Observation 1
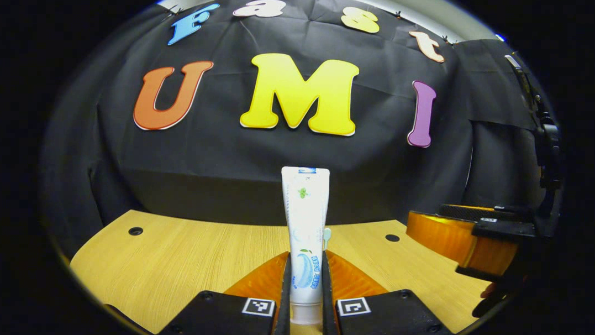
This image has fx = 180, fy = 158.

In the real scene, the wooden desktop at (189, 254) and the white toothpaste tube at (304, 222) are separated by 39.8 cm, point to point.
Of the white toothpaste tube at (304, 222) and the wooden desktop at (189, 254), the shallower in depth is the white toothpaste tube.
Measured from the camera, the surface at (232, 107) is 45.8 cm away.
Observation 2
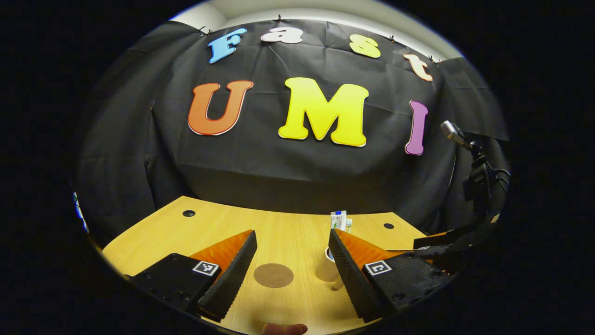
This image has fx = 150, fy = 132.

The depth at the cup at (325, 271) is 26.1 cm.
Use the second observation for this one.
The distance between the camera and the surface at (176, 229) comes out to 33.7 cm.
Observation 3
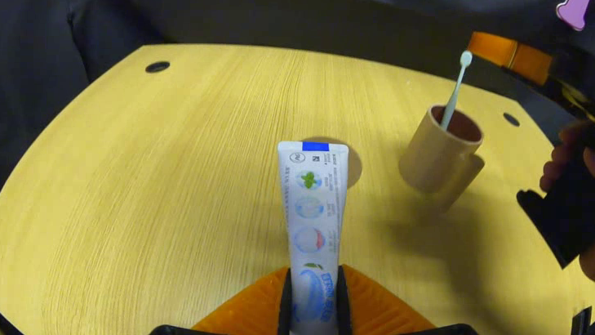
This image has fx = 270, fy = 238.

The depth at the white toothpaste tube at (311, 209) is 12.3 cm.
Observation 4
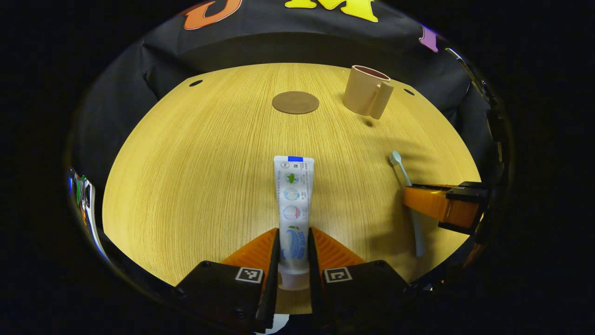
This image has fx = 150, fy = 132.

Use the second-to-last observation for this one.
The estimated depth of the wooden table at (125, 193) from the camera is 27.9 cm.
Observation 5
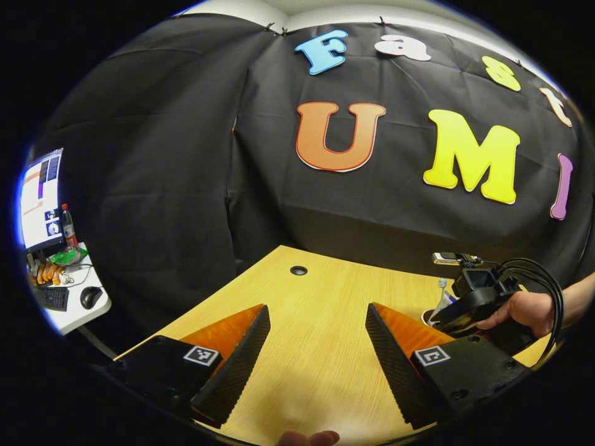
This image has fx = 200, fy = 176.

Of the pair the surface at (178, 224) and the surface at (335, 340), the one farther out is the surface at (178, 224).
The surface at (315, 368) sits 26.9 cm from the camera.
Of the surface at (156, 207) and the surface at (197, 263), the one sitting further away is the surface at (197, 263).
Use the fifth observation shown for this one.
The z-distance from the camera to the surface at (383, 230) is 57.0 cm.
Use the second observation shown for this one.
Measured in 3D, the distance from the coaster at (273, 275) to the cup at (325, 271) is 12.2 cm.
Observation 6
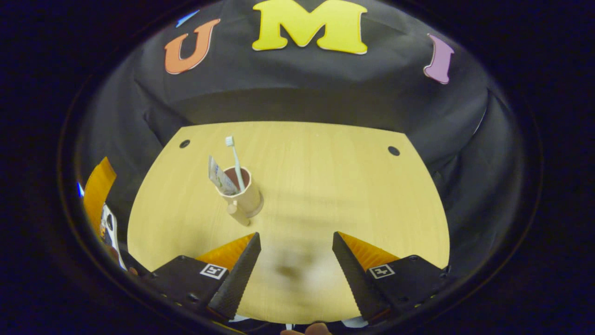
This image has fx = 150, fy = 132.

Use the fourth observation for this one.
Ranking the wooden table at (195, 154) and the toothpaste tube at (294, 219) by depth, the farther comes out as the wooden table.
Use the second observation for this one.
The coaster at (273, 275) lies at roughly 27.4 cm from the camera.
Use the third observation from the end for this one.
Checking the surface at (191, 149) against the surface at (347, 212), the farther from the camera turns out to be the surface at (191, 149).
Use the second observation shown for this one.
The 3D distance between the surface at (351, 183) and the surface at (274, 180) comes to 30.7 cm.
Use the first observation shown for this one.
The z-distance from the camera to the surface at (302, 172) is 12.8 cm.
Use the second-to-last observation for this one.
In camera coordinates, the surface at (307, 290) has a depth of 51.1 cm.
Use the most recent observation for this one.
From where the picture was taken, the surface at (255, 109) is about 50.5 cm away.
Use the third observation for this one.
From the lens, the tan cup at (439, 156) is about 27.4 cm away.
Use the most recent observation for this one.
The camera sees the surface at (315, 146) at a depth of 48.5 cm.
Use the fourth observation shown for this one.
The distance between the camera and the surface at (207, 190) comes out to 15.5 cm.
